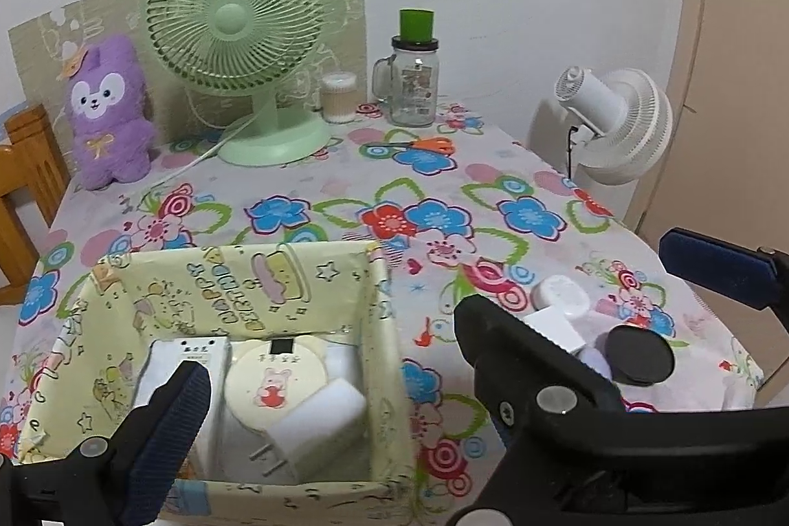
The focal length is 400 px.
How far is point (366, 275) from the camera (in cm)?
25.6
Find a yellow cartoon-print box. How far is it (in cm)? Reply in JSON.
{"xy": [252, 286], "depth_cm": 25.7}
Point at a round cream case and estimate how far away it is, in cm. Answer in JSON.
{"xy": [275, 380], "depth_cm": 26.1}
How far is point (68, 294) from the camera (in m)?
0.352
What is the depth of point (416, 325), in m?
0.316
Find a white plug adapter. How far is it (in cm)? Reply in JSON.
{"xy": [317, 431], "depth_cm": 20.0}
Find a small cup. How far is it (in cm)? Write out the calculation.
Pixel: (340, 98)
Edges: (319, 100), (361, 95)
Size in pixels = √((361 - 319)² + (100 - 95)²) = 42 px
Actual size ≈ 6.8 cm
Depth = focal length × actual size / size in pixels = 400 × 6.8 / 42 = 64.8 cm
